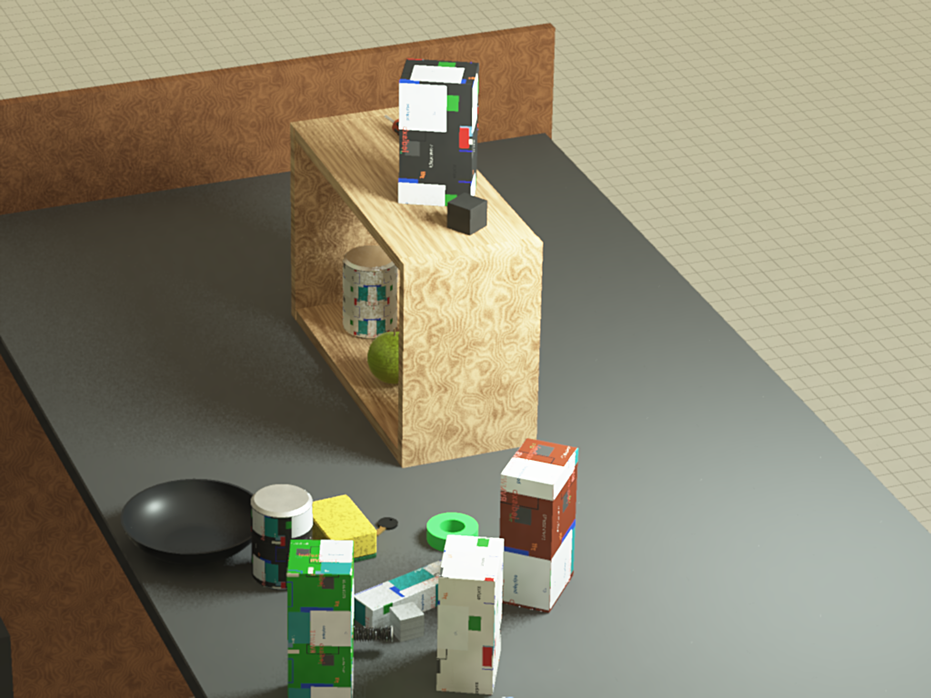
distance from camera to the can @ column 275, row 530 (centimeters) = 414
the spot at column 125, row 587 range from camera (centimeters) = 545
the sponge @ column 344, row 525 depth from viewpoint (centimeters) = 424
far object the spot at column 529, row 210 vs the block @ column 406, row 622 = spot at column 529, row 210
